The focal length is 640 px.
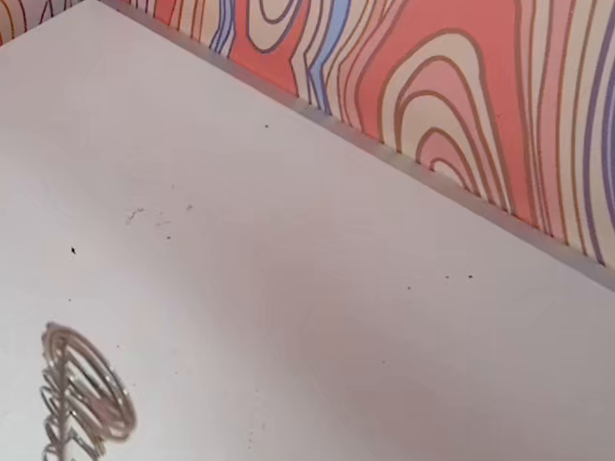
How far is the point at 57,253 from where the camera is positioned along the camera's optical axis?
520 millimetres

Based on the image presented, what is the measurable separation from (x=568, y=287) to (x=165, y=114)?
1.180 ft

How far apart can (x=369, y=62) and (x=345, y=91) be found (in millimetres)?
38

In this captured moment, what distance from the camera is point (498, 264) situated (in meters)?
0.601

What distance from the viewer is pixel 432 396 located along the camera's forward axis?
0.507m

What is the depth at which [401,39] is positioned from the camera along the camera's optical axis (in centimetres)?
64.6

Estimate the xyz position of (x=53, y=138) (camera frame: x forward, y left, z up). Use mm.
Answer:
(615, 248, 91)

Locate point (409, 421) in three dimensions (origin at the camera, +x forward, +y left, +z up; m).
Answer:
(0.489, -0.060, -0.121)

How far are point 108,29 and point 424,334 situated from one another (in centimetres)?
48.1

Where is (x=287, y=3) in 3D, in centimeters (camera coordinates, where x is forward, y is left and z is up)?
(69.1, 2.6, 21.2)

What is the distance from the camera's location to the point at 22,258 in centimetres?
51.0

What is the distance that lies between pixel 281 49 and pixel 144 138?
175mm

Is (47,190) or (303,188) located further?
(303,188)

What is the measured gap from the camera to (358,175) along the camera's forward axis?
644 millimetres

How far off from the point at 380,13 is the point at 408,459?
1.197ft

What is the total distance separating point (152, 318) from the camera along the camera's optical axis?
19.62 inches

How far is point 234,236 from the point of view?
0.570 m

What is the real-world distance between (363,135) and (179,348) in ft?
1.013

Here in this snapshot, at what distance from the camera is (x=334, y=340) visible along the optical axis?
0.520 m
